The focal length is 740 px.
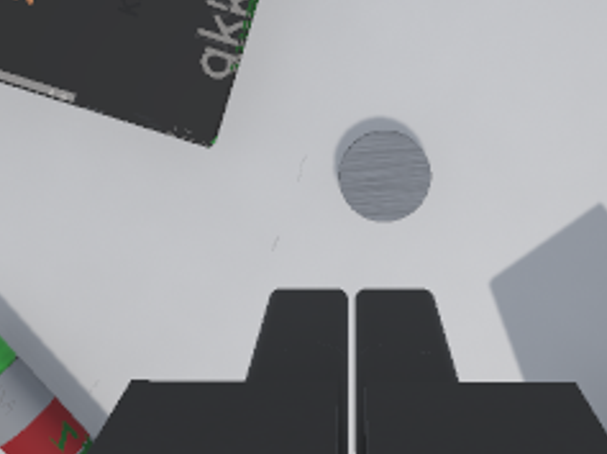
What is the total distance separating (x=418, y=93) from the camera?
0.198m

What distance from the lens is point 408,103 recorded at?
0.199 meters

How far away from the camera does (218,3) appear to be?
0.181 meters

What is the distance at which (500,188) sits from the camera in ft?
0.670

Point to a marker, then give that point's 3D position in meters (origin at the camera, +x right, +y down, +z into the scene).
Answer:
(16, 411), at (-0.075, 0.048, 0.205)

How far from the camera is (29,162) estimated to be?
20.6cm

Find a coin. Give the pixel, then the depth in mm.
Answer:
[385,175], 202 mm

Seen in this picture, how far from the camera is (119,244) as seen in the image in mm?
211
